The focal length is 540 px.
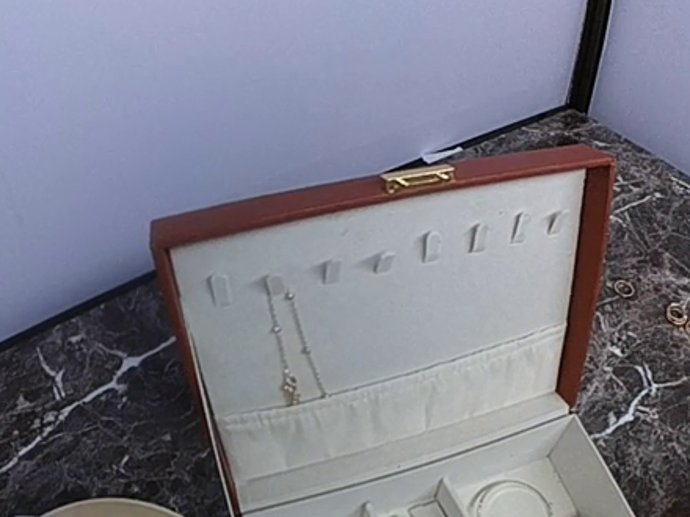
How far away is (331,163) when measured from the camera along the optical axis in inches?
24.05

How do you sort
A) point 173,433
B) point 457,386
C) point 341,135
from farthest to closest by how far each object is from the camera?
point 341,135, point 173,433, point 457,386

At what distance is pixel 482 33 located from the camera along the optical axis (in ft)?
2.113

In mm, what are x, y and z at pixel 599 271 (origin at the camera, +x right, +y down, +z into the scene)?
(148, 6, 289)

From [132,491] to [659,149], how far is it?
0.872m

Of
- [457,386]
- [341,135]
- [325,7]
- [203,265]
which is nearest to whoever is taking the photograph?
[203,265]

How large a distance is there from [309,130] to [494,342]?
344mm

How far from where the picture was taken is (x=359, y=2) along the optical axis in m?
0.512

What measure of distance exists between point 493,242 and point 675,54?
0.670m

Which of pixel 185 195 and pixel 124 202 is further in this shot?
pixel 185 195

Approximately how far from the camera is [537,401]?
0.335 metres

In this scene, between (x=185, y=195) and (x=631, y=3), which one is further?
(x=631, y=3)

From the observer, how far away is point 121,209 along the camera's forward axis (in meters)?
0.474

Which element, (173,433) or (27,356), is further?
(27,356)

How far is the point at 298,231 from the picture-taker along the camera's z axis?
23.7 centimetres

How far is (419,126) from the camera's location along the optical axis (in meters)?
0.667

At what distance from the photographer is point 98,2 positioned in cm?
35.9

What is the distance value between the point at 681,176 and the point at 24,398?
0.846 m

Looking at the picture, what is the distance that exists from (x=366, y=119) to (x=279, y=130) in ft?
0.377

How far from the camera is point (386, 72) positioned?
23.10 inches

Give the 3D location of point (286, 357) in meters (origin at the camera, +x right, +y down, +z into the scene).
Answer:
(-0.029, 0.050, 0.265)

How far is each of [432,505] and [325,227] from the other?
21.2 centimetres

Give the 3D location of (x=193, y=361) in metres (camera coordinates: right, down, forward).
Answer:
(-0.067, 0.046, 0.231)
